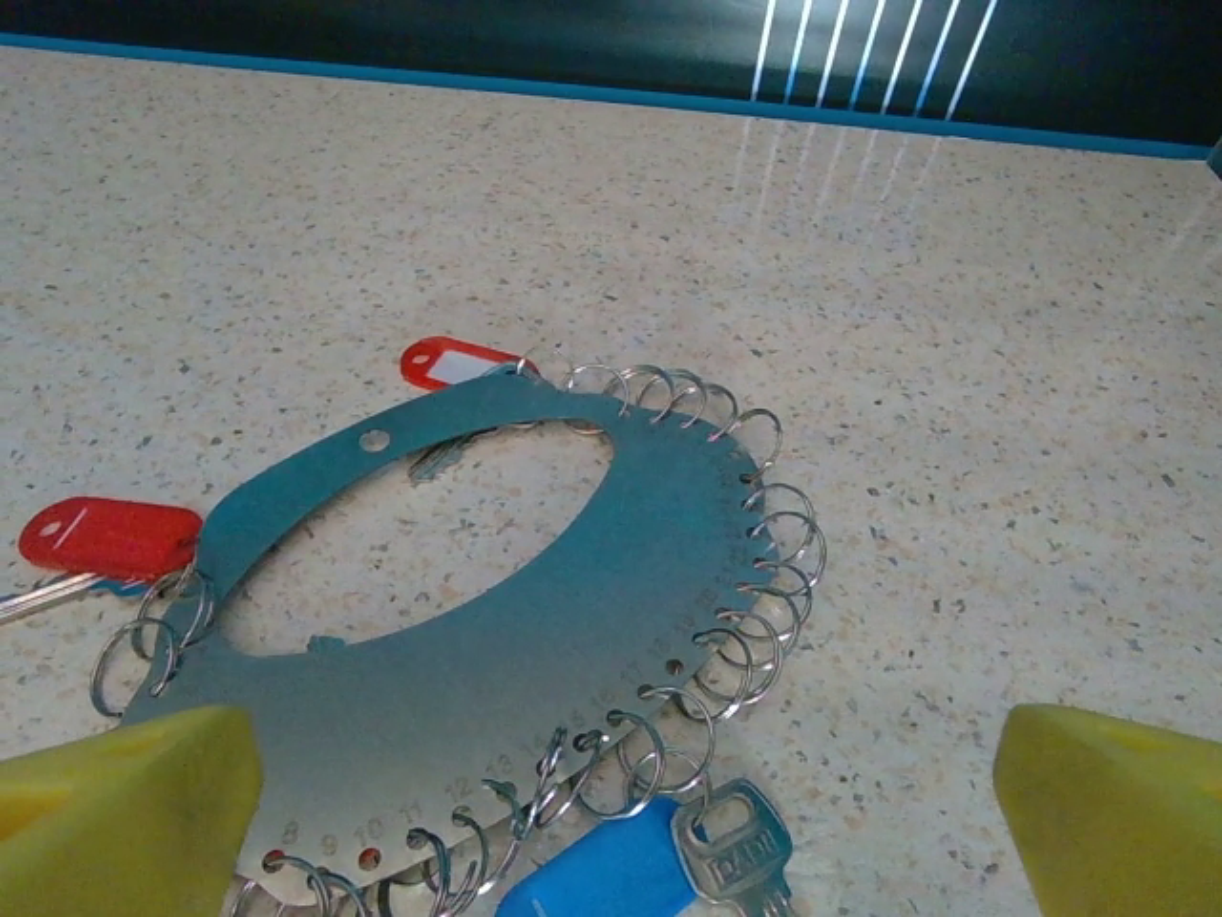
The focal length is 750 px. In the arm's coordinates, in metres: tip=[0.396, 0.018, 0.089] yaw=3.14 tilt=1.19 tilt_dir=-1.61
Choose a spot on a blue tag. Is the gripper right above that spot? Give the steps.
Blue tag: pixel (602, 875)
Where the gripper would land: (595, 890)
Error right in the picture: about 0.002 m
Error up in the picture: about 0.003 m
Picture right, in the arm's axes = (cos(yaw), sin(yaw)) = (cos(3.14), sin(3.14)) = (-1.000, 0.002)
Picture up, in the arm's axes = (-sin(yaw), cos(yaw)) = (-0.002, -1.000)
Move = error right * picture right + error up * picture up = 0.002 * (-1.000, 0.002) + 0.003 * (-0.002, -1.000) = (-0.002, -0.003) m
Goal = tip + move = (0.396, 0.018) + (-0.002, -0.003) = (0.394, 0.015) m
Length of the move = sqrt((-0.002)^2 + (-0.003)^2) = 0.004 m
Lined up (within 0.02 m)? 0.004 < 0.02, so yes
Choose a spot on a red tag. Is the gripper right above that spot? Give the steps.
Red tag: pixel (105, 535)
Where the gripper would land: (595, 890)
Error right in the picture: about -0.130 m
Error up in the picture: about 0.081 m
Picture right, in the arm's axes = (cos(yaw), sin(yaw)) = (cos(3.14), sin(3.14)) = (-1.000, 0.002)
Picture up, in the arm's axes = (-sin(yaw), cos(yaw)) = (-0.002, -1.000)
Move = error right * picture right + error up * picture up = -0.130 * (-1.000, 0.002) + 0.081 * (-0.002, -1.000) = (0.130, -0.081) m
Goal = tip + move = (0.396, 0.018) + (0.130, -0.081) = (0.526, -0.063) m
Length of the move = sqrt(0.130^2 + (-0.081)^2) = 0.153 m
Lined up (within 0.02 m)? 0.153 >= 0.02, so no
